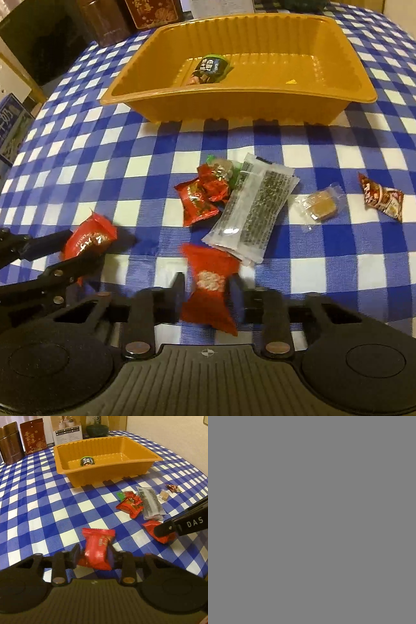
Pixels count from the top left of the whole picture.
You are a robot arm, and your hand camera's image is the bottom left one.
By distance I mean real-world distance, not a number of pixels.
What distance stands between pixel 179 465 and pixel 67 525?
0.512 meters

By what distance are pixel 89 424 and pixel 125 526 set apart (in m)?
0.579

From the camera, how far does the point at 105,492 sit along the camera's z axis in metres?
0.270

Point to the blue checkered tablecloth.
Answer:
(33, 505)

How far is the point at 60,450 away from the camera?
323mm

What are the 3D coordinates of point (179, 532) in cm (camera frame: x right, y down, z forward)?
(8.3, 1.4, 11.1)

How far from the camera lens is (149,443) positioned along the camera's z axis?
533 mm

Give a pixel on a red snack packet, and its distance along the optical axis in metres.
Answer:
(98, 549), 0.146 metres

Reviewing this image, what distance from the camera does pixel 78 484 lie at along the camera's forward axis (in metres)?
0.268

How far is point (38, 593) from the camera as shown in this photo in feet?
0.146

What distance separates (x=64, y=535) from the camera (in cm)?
19.6

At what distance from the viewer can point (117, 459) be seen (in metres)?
0.372

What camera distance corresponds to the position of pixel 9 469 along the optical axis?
1.125 ft

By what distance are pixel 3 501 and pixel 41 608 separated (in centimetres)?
33.0

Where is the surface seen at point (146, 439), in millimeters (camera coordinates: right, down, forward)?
(273, -494, 583)

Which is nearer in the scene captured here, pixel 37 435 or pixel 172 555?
pixel 172 555

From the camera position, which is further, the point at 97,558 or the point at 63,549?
the point at 63,549

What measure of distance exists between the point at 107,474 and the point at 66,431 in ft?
1.172

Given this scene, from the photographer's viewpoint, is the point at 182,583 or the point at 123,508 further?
the point at 123,508
